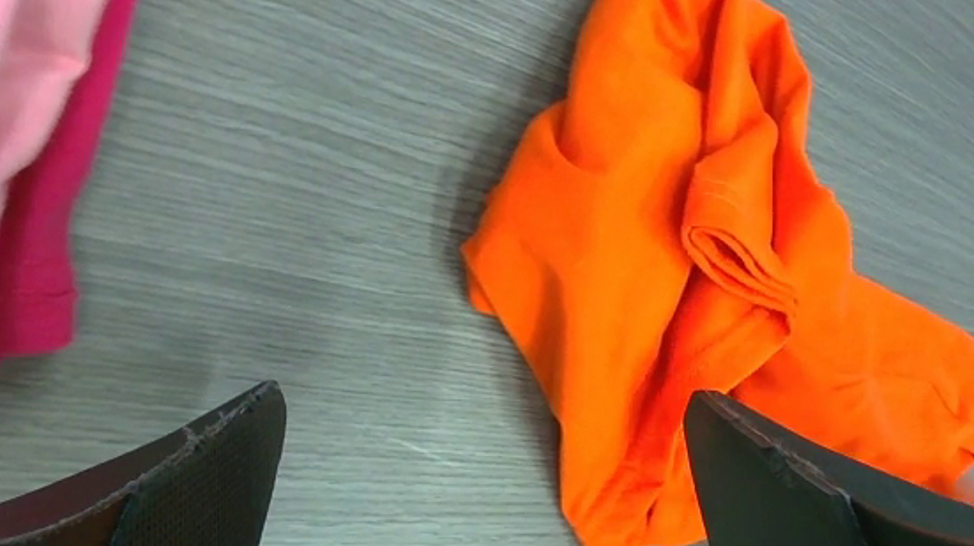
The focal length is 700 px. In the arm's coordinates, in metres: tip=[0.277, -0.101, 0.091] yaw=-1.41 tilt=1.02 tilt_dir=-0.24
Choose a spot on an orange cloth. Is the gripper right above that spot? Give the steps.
Orange cloth: pixel (658, 253)
Going straight down, the gripper lands at: (354, 379)
Gap right in the picture ~ 0.096 m
Gap up in the picture ~ 0.041 m
Picture right, in the arm's axes = (cos(yaw), sin(yaw)) = (cos(-1.41), sin(-1.41)) = (0.160, -0.987)
Picture up, in the arm's axes = (-sin(yaw), cos(yaw)) = (0.987, 0.160)
Move = gap right * picture right + gap up * picture up = 0.096 * (0.160, -0.987) + 0.041 * (0.987, 0.160) = (0.056, -0.088) m
Goal = tip + move = (0.277, -0.101) + (0.056, -0.088) = (0.333, -0.189) m
Distance to move = sqrt(0.056**2 + (-0.088)**2) = 0.104 m
Lined up (within 0.02 m)? 0.104 >= 0.02, so no
